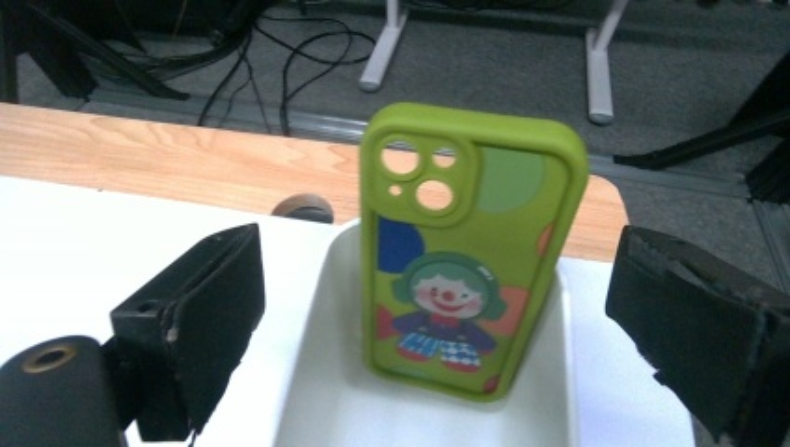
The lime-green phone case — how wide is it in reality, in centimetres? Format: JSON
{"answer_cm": 7.4}
